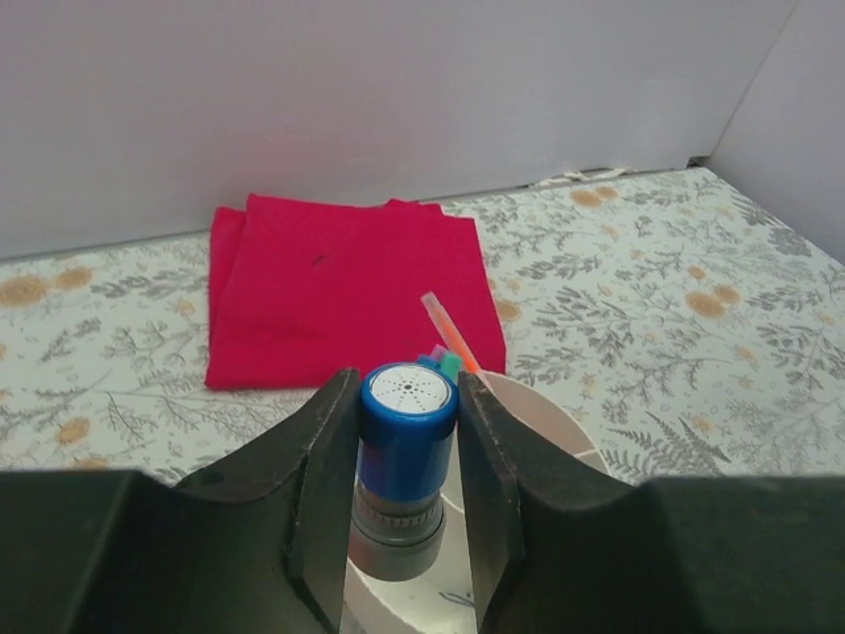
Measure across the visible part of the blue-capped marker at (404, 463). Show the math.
Actual size ≈ 6.2 cm
Endpoints: (395, 581), (412, 363)
Size in the image = √((412 − 395)² + (581 − 363)²) = 219 px
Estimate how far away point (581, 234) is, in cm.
59.9
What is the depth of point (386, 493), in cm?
12.6
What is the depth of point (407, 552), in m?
0.14
